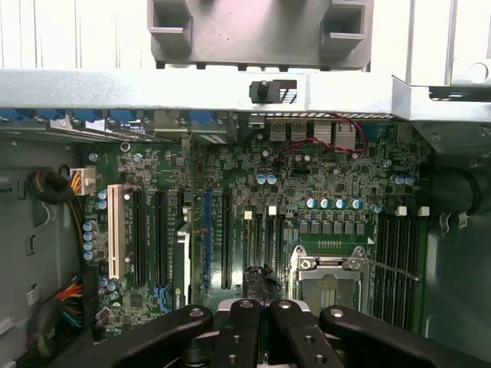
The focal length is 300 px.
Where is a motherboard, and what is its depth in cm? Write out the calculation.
Pixel: (326, 218)
Opposite edges: (89, 231), (425, 227)
Size in pixels = √((425 − 89)² + (231 − 227)²) = 336 px
True size ≈ 31.3 cm
Depth = focal length × true size / size in pixels = 300 × 31.3 / 336 = 27.9 cm
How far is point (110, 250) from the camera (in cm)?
27.2
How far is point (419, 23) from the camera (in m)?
0.280
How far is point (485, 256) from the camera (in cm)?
21.5
